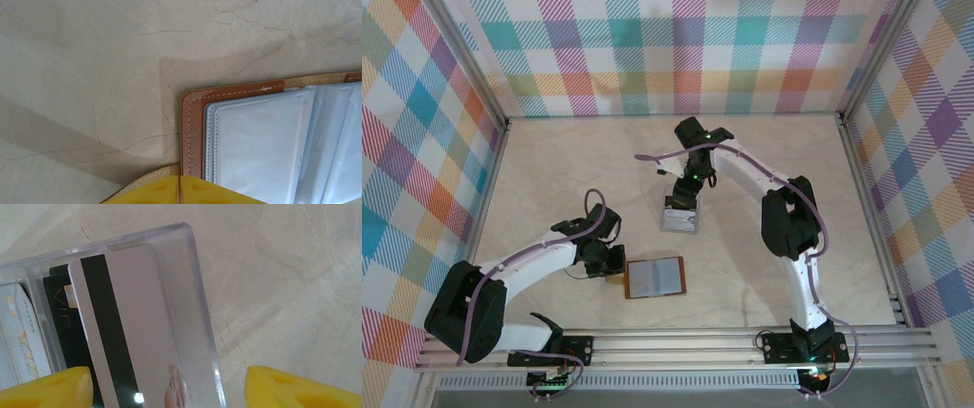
Depth aside, aligning with the black card seen at [65, 320] needs a move of 44 mm to the left and 6 mm up.
In the gripper's forward direction, the gap from the tips to the black card seen at [65, 320] measures 28 mm.
